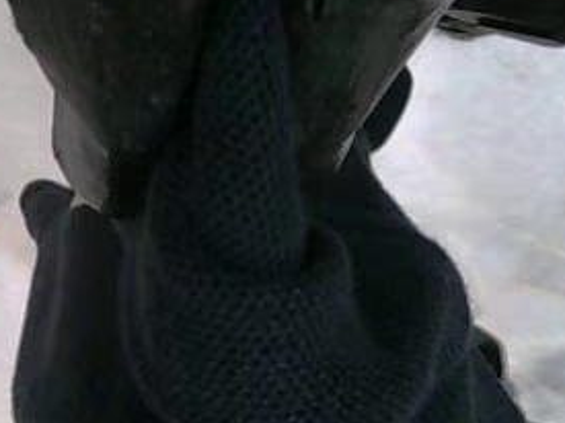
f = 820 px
<question>the surface at x=492, y=241 vs the knitted cloth at pixel x=261, y=389, which is further away</question>
<answer>The surface at x=492, y=241, I'd say.</answer>
<question>the depth at the surface at x=459, y=187 (mm)?</question>
<answer>869 mm or so.</answer>
<question>I'd like the distance from the camera to the surface at x=175, y=208. Measure in mm.</question>
<answer>That's 63 mm.</answer>
<question>Could you tell me how far apart the surface at x=253, y=272 and the knitted cloth at pixel x=261, y=389 really are (mm)?</question>
<answer>They're about 9 mm apart.</answer>
<question>Tell me if the surface at x=469, y=200 is farther away than the surface at x=253, y=272. Yes or no?</question>
<answer>yes</answer>
